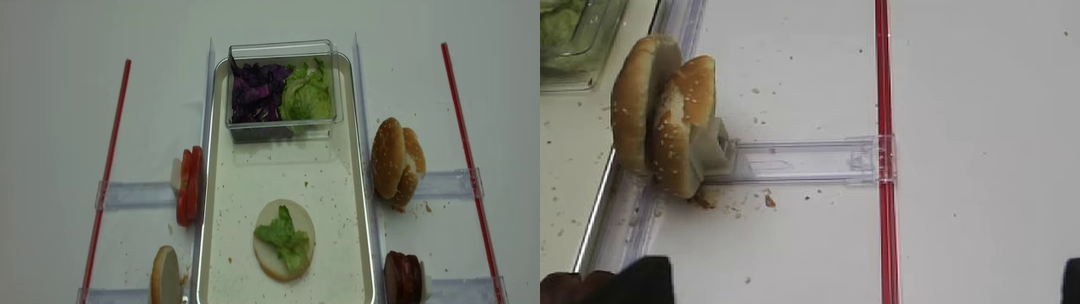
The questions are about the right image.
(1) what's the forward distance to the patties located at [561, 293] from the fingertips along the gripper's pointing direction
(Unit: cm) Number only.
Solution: 13.5
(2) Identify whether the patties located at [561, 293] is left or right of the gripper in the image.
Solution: left
